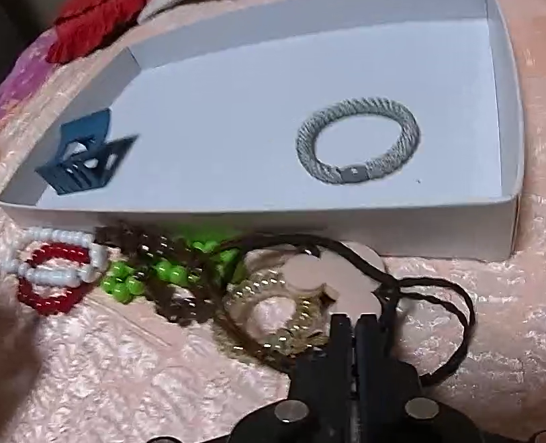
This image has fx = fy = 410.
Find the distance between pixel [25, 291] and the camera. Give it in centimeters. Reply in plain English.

Pixel [25, 291] appears at a camera distance of 22.5 cm.

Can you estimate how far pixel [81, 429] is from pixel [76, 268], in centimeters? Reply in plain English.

A straight line from pixel [76, 268] to pixel [81, 429] would be 9.2 cm long.

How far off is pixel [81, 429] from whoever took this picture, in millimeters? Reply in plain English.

Relative to the camera, pixel [81, 429] sits at a depth of 153 mm.

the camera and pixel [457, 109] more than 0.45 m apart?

No.

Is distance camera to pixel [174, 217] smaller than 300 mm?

Yes.

